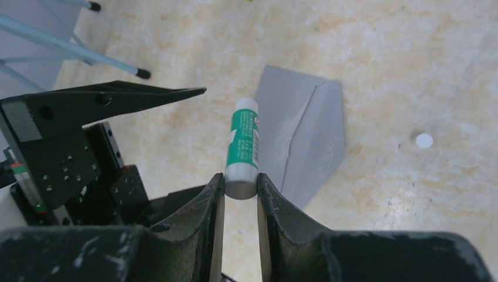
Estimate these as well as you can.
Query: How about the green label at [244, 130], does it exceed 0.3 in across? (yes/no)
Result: yes
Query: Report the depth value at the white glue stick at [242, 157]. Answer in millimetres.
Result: 145 mm
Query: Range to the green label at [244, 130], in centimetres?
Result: 16.0 cm
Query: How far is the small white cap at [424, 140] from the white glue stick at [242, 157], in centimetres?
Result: 30.5 cm
